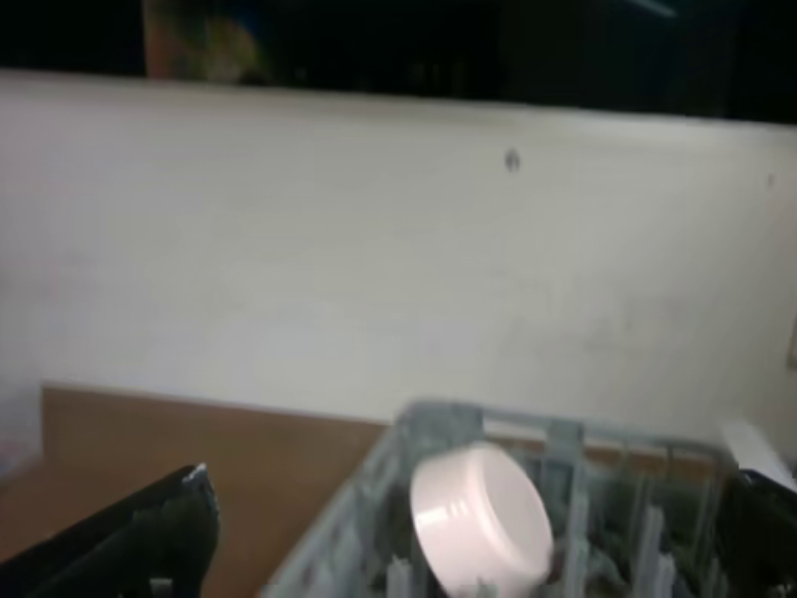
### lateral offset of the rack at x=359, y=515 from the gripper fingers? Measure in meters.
Laterally, the rack at x=359, y=515 lies away from the gripper tips by 0.078 metres to the left.

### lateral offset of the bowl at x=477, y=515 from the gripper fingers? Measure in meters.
Laterally, the bowl at x=477, y=515 lies away from the gripper tips by 0.005 metres to the right.

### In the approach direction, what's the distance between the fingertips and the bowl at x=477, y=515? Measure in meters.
To be level with the bowl at x=477, y=515, the gripper must still advance 0.179 metres.

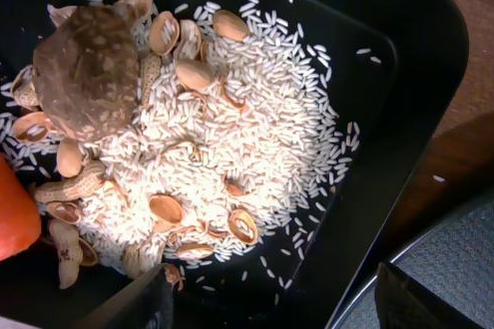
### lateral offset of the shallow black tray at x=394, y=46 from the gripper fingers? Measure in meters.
Laterally, the shallow black tray at x=394, y=46 lies away from the gripper tips by 0.056 metres to the right.

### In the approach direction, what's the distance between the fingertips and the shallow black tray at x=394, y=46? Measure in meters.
To be level with the shallow black tray at x=394, y=46, the gripper must still advance 0.091 metres.

